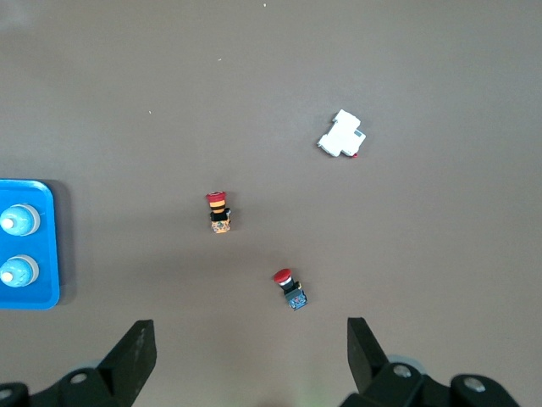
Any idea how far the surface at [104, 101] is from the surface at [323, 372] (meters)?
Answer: A string stretched from the surface at [104, 101] to the surface at [323, 372] would measure 0.715 meters.
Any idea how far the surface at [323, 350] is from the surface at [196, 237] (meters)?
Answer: A string stretched from the surface at [323, 350] to the surface at [196, 237] would measure 0.361 meters.
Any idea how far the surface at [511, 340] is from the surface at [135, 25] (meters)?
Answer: A string stretched from the surface at [511, 340] to the surface at [135, 25] would measure 0.987 meters.
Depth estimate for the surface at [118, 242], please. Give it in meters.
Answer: The surface at [118, 242] is at a depth of 0.671 meters.
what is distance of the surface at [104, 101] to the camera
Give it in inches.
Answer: From where the picture was taken, the surface at [104, 101] is about 24.8 inches away.
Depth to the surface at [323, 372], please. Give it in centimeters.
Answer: Measured from the camera, the surface at [323, 372] is 70.5 centimeters away.
